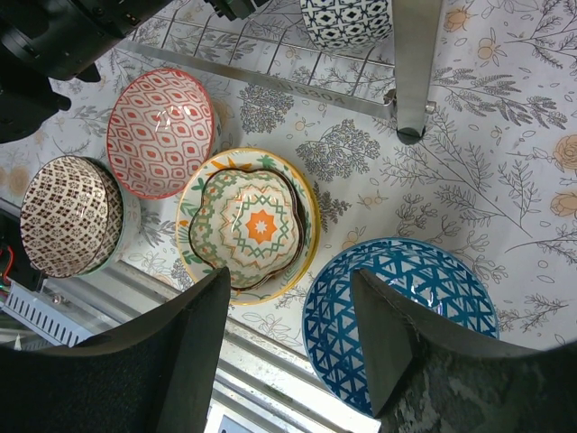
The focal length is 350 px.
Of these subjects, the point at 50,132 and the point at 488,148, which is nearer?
the point at 488,148

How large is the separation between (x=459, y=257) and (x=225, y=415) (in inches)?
10.39

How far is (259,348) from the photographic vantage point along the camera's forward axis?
33.5 cm

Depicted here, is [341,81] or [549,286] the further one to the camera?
[341,81]

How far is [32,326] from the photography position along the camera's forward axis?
0.43m

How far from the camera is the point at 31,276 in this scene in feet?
1.39

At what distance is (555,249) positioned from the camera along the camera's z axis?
262 millimetres

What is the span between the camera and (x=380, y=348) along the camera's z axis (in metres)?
0.10

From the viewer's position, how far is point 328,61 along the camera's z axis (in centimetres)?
32.4

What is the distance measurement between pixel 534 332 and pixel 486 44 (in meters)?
0.23

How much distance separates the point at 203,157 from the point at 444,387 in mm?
326

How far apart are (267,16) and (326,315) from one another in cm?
28.9

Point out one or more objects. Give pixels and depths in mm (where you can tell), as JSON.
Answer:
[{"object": "blue bowl", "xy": [424, 297]}, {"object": "counter", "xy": [506, 109], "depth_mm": 276}]

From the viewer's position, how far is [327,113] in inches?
12.72

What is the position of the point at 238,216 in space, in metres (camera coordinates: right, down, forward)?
(-0.046, -0.003, 0.307)

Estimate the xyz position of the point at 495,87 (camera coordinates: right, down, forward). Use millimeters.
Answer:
(163, -107, 279)

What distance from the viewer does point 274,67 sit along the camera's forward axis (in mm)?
342

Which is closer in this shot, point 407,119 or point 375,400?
point 375,400
